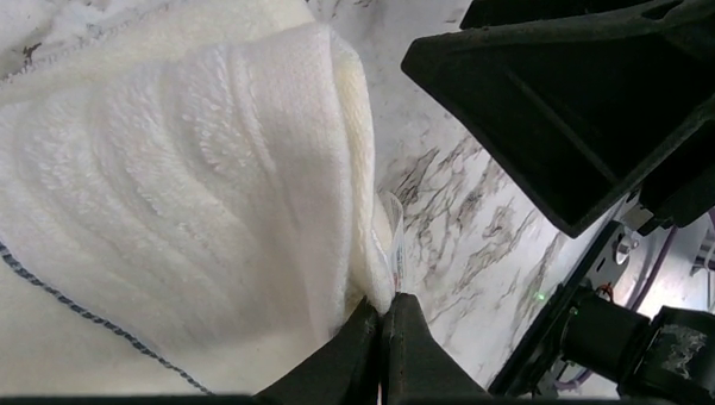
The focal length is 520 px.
Camera distance of the spot at (539, 83)? [centimeters]
14.9 cm
How far off is the spot at (7, 356) from whoever took this picture? [centimeters]
17.2 cm
Is the spot at (88, 7) set back farther from the camera than the spot at (549, 321)?
No
depth from camera for the spot at (220, 319)
[centimeters]
18.2 cm
What is the depth value of the spot at (220, 350)? [centimeters]
19.2 cm
How far away does the spot at (164, 44) sit from the point where this was shot? [centimeters]
17.6 cm
